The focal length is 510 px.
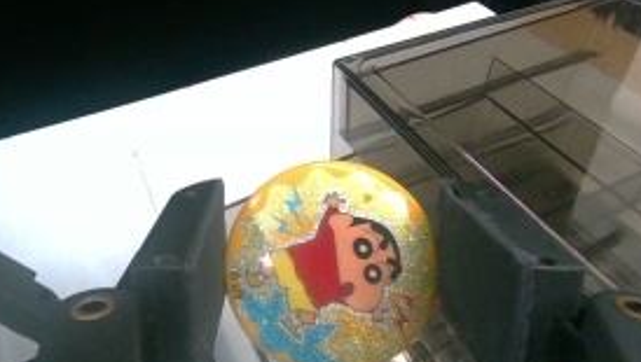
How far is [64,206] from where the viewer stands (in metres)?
0.271

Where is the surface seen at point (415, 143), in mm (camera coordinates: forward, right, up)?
(152, 28, 11)

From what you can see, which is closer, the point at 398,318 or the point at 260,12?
the point at 398,318

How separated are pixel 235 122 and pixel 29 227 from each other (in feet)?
0.438

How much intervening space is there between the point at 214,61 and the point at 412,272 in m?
0.818

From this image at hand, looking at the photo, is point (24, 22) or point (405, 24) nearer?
point (405, 24)

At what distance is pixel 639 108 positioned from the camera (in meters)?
0.211

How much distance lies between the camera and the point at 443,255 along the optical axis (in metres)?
0.095

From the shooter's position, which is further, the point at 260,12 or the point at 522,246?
the point at 260,12

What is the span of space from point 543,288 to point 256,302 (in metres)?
0.045

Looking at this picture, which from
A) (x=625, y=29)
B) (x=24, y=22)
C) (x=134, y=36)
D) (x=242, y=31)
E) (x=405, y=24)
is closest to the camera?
(x=625, y=29)

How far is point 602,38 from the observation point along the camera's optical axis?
224mm

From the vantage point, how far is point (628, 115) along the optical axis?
21.4 centimetres

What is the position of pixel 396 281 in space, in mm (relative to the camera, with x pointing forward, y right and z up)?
(87, 13, -17)

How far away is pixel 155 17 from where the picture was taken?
745 mm

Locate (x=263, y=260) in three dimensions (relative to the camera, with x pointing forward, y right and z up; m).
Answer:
(0.087, -0.010, -0.014)

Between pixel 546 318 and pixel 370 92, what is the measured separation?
10.8 cm

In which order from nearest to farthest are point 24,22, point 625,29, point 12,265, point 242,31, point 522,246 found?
point 522,246
point 12,265
point 625,29
point 24,22
point 242,31

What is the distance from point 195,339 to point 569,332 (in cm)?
5.3

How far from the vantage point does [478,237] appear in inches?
3.30

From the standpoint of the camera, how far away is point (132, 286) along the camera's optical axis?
0.072 metres

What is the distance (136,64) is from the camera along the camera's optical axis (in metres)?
0.766

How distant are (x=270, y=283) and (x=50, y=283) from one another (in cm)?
19.4
